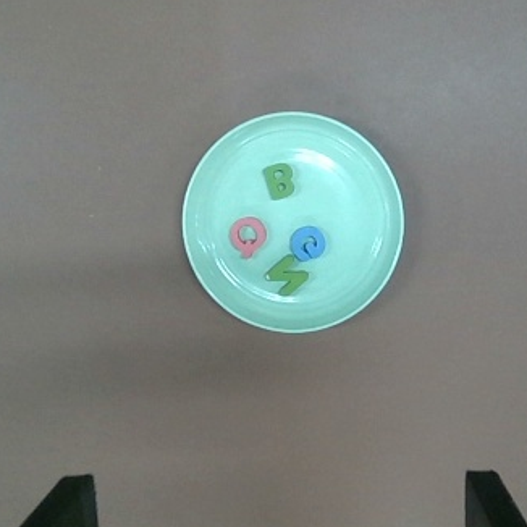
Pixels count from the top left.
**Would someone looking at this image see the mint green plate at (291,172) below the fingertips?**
No.

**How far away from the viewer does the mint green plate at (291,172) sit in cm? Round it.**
Looks like 57 centimetres.

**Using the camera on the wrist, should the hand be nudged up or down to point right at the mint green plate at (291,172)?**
Shift up, then it points at the mint green plate at (291,172).

